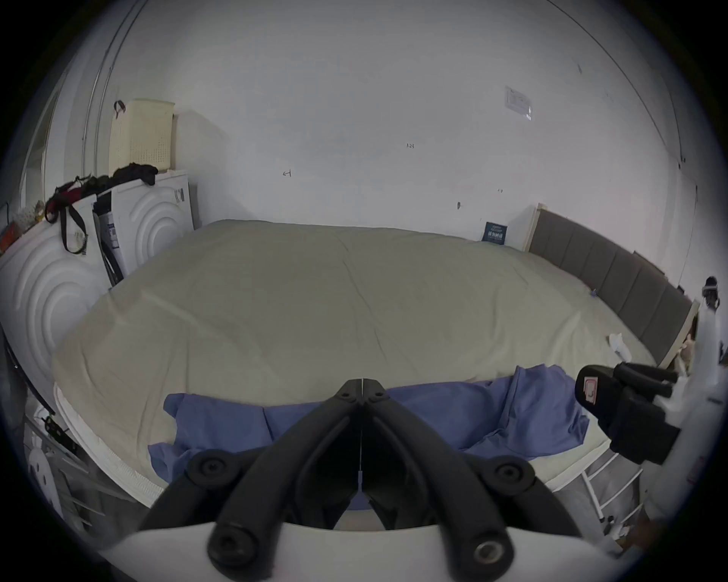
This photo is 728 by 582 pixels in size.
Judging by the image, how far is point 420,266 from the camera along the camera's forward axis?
692 mm

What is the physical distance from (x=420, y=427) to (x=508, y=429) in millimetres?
267

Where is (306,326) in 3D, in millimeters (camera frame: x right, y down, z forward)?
(-109, 65, 393)

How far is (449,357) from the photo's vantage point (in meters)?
0.360

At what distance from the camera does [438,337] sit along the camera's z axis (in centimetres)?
40.3

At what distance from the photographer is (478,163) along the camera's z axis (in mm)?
980

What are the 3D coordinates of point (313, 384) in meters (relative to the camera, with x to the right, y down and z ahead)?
(-0.074, 0.134, 0.290)

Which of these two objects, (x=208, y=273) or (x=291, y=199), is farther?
(x=291, y=199)

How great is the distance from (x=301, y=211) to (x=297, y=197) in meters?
0.084

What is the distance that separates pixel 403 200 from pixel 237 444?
119.5 centimetres

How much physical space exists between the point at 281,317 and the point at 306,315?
0.172 feet

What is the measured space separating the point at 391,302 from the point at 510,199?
47.69 inches

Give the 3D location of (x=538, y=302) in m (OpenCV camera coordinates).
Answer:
(0.577, 0.035, 0.563)

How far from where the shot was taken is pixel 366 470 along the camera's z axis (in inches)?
3.03

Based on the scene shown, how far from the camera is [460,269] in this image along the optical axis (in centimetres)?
70.1

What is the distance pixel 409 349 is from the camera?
371 millimetres

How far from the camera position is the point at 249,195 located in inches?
40.77

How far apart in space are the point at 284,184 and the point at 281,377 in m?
1.068

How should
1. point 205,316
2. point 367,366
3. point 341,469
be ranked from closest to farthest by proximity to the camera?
point 341,469
point 367,366
point 205,316

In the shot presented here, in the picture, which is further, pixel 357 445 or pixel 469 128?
pixel 469 128

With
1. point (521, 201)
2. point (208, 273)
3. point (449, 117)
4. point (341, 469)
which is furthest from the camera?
point (521, 201)

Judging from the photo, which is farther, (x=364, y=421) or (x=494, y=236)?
(x=494, y=236)

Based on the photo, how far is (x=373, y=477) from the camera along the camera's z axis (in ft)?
0.240
